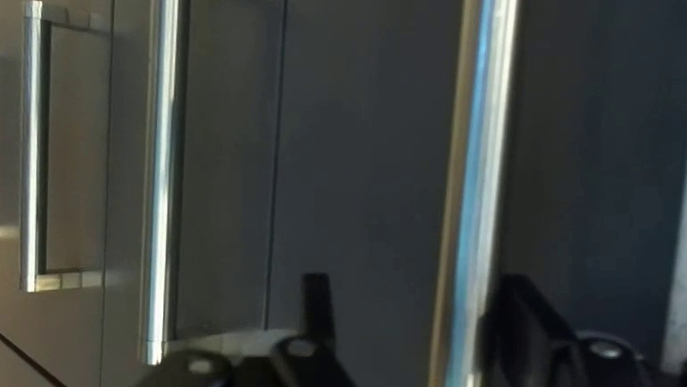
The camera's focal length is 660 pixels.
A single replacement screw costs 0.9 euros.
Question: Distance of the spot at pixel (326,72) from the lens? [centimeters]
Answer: 24.3 cm

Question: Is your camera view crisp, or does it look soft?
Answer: It looks soft, with blurry dark shapes along the bottom.

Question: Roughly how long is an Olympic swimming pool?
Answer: 50 metres

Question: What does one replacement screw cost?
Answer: 0.9 euros

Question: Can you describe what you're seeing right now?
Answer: I see dark grey panels, like cabinet or drawer fronts, with long shiny metal bar handles, and blurry black parts at the bottom edge.

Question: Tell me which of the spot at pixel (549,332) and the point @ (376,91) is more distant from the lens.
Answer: the point @ (376,91)

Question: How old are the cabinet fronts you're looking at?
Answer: I can't tell their age from a photo.

